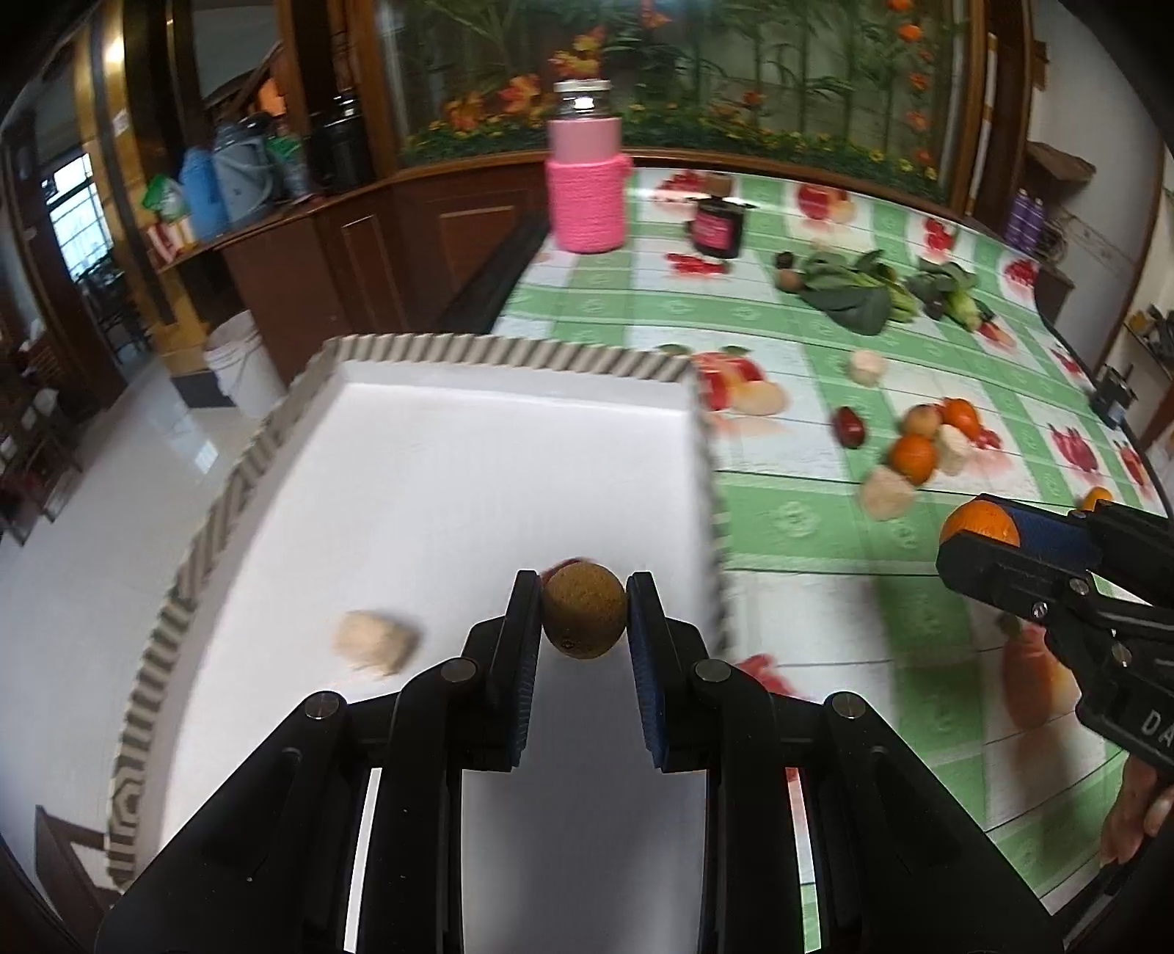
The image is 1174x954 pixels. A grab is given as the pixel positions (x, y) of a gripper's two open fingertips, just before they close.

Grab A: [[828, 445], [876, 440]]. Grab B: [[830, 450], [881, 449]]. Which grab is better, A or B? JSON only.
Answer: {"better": "A", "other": "slips"}

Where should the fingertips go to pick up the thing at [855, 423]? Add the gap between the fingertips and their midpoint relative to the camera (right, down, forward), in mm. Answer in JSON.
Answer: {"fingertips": [[820, 432], [870, 430]], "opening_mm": 40, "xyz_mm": [164, -30, 246]}

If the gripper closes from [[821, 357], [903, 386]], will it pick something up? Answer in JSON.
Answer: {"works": true}

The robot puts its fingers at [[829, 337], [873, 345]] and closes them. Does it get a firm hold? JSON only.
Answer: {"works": false, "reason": "misses"}

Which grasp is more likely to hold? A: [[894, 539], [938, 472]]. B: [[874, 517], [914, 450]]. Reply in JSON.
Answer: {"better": "B", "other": "slips"}

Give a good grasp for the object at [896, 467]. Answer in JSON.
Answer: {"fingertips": [[864, 458], [940, 492]]}

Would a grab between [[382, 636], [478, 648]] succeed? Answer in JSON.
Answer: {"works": false, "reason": "finger_hits_object"}

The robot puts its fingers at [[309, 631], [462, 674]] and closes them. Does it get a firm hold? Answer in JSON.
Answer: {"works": true}

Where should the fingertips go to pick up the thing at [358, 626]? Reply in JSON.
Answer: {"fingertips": [[366, 698], [392, 606]]}

